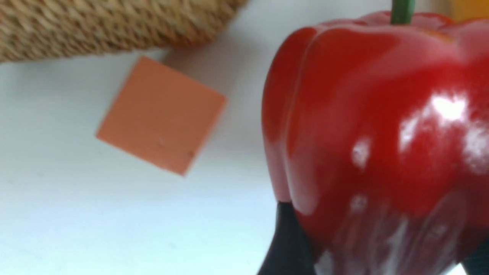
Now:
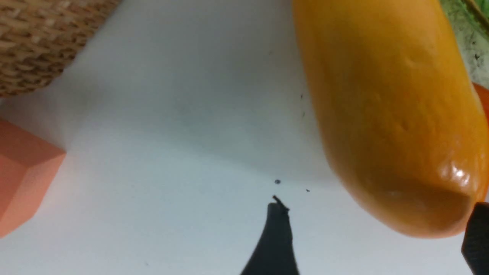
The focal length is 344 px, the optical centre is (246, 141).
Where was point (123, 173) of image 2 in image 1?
hidden
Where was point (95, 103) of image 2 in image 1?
[256, 60]
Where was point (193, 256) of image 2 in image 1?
hidden
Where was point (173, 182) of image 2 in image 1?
hidden
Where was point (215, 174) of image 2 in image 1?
hidden
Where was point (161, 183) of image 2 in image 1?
hidden
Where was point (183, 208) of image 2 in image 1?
hidden
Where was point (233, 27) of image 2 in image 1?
out of view
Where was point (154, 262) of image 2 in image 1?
hidden
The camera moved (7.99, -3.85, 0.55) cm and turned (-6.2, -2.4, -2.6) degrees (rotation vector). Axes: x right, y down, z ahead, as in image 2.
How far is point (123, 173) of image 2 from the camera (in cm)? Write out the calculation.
In image 1: hidden, so can't triangulate
Depth by eye: about 15.7 cm
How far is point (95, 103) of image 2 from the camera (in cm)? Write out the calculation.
In image 1: (256, 60)
Lens distortion: small
With the camera's turn undone = (256, 60) rotated by (6.2, 2.4, 2.6) degrees = (276, 20)
Disparity in x = 276 - 95 = 181 px
Pixels from centre = 276 - 246 = 30 px
Depth = (focal length * move right - pixels from centre * move ahead) / disparity = (344 * 7.99 - 30 * 0.55) / 181 = (2748.56 - 16.5) / 181 = 2732.06 / 181 = 15.1 cm
